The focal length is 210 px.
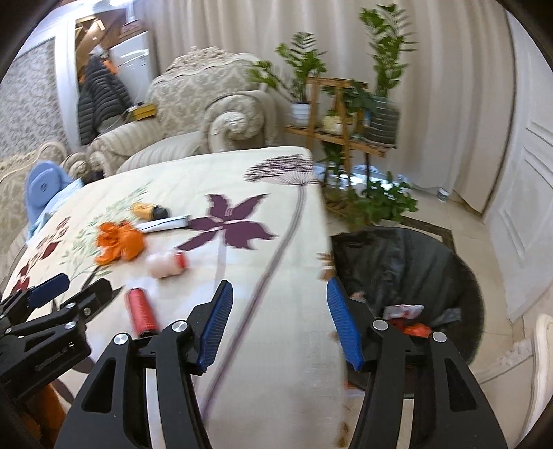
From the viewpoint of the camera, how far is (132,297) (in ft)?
0.488

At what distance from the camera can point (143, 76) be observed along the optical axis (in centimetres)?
136.7

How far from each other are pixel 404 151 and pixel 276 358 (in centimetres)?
159.6

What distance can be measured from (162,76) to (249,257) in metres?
2.087

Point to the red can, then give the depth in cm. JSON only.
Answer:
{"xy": [142, 311], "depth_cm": 13.9}

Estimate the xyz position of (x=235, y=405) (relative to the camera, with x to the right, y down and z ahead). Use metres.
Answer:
(-0.029, 0.114, 0.103)

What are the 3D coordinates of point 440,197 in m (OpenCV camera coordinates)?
(1.253, -0.269, 1.277)

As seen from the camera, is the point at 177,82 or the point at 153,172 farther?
the point at 177,82

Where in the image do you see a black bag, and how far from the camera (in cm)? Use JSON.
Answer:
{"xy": [408, 273], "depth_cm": 29.8}

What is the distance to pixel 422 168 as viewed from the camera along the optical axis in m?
1.229

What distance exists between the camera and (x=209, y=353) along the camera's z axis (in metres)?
0.070

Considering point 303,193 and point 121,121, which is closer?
point 303,193

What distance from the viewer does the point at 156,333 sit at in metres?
0.134

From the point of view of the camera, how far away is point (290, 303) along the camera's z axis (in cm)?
16.1

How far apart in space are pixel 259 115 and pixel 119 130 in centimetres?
108.5

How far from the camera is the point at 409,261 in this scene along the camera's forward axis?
0.302m

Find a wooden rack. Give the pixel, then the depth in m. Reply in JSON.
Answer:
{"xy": [342, 114], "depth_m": 0.774}

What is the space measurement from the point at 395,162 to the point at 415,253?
4.380 ft

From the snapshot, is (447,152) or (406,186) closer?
(406,186)

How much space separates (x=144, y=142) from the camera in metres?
1.265

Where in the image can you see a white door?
[525,193]
